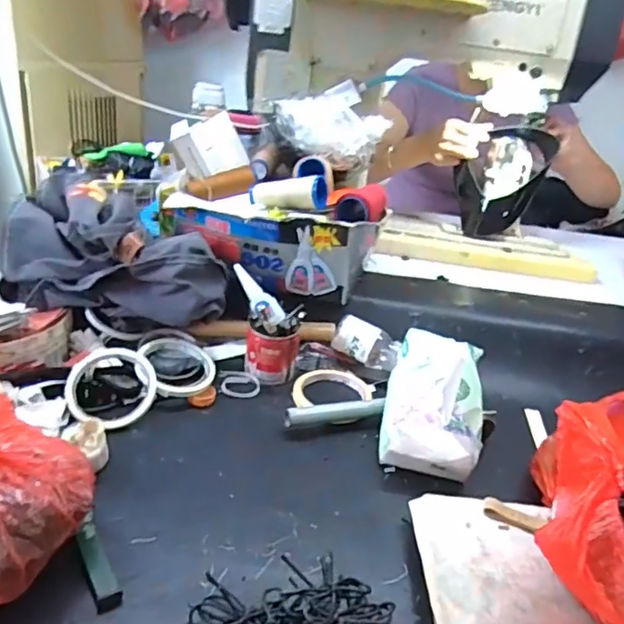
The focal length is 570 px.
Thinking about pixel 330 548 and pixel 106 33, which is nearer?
pixel 330 548

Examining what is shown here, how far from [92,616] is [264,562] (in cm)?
13.5

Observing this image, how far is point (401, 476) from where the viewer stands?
586 mm

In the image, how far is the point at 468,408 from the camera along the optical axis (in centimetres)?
57.4

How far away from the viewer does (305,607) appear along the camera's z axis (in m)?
0.42

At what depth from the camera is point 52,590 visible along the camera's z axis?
16.63 inches

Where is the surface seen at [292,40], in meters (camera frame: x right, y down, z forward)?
(-0.031, -0.437, 0.911)

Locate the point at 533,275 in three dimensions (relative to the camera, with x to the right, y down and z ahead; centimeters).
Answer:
(36.8, -6.1, 94.2)

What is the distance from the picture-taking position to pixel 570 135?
1.07 meters

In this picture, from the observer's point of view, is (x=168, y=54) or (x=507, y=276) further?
(x=168, y=54)

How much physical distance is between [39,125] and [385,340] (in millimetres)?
1635

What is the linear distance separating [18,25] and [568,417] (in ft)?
6.27

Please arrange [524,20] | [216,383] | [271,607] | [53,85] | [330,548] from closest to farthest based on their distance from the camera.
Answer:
[271,607] < [330,548] < [216,383] < [524,20] < [53,85]

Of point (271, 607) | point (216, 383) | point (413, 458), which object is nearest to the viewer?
point (271, 607)

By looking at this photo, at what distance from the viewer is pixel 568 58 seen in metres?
0.89

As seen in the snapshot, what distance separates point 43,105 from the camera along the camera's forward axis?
184.6cm

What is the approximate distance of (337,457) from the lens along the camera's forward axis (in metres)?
0.60

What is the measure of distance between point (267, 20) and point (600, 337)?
0.70 meters

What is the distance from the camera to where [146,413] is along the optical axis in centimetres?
61.4

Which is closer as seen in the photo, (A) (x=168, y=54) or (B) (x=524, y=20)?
(B) (x=524, y=20)

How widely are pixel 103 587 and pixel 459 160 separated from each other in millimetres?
861

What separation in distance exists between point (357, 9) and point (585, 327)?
57.7cm

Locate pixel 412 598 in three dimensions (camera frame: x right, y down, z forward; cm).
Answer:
(8.2, 23.4, 46.3)
